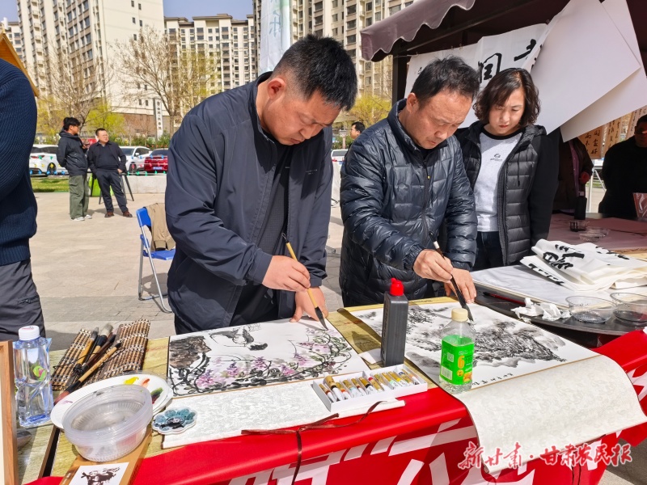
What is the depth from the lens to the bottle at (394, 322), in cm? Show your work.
Opposite edges: (397, 279), (391, 366)
Real size across the view: about 19.4 cm
Apparent size = sqrt((397 - 391)^2 + (366 - 279)^2) = 87 px
Focal length: about 450 px
Distance = focal length * real size / apparent size = 450 * 19.4 / 87 = 100.3 cm
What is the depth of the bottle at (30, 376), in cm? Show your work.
Opposite edges: (29, 325), (36, 427)
Real size across the view: about 17.9 cm
Apparent size = sqrt((36 - 29)^2 + (427 - 325)^2) = 102 px
Distance = focal length * real size / apparent size = 450 * 17.9 / 102 = 79.0 cm
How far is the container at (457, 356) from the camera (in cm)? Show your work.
Opposite edges: (460, 307), (455, 394)
Real size across the view: about 17.2 cm
Apparent size = sqrt((460 - 455)^2 + (394 - 307)^2) = 87 px
Distance = focal length * real size / apparent size = 450 * 17.2 / 87 = 89.0 cm
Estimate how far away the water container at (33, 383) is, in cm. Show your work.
Opposite edges: (29, 325), (36, 426)
Real size across the view: about 17.9 cm
Apparent size = sqrt((36 - 29)^2 + (426 - 325)^2) = 101 px
Distance = focal length * real size / apparent size = 450 * 17.9 / 101 = 79.8 cm
